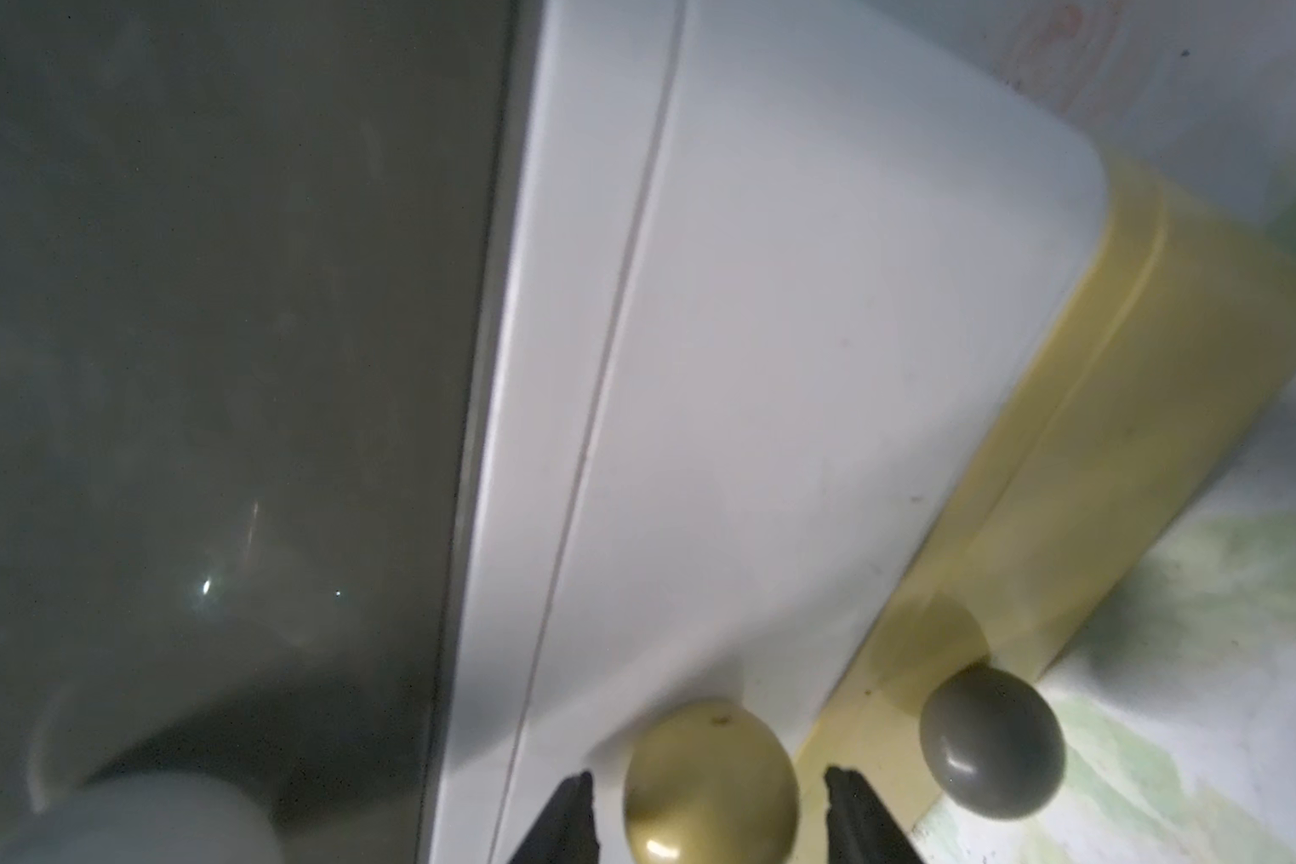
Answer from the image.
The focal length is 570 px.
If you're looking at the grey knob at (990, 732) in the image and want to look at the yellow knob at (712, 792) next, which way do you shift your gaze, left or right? left
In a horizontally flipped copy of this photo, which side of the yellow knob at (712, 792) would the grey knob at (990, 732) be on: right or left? left
